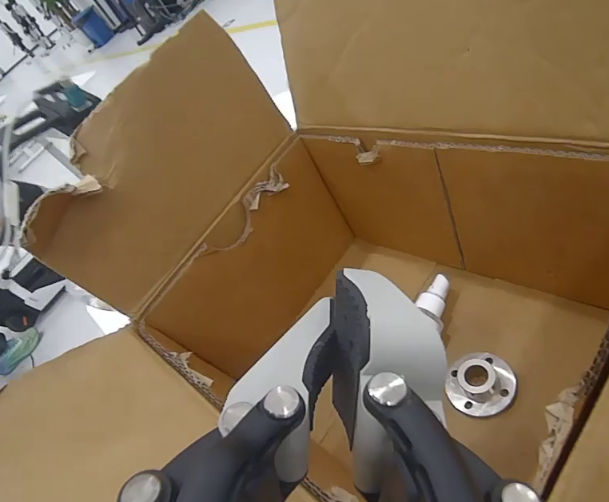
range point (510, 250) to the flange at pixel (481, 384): 11.5cm
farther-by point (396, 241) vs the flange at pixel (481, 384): 11.5cm
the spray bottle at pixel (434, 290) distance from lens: 35.0cm
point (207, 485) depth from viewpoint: 6.5cm
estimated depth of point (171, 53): 31.7cm
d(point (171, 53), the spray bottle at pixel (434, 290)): 29.2cm
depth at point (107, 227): 29.5cm
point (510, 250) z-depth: 30.3cm
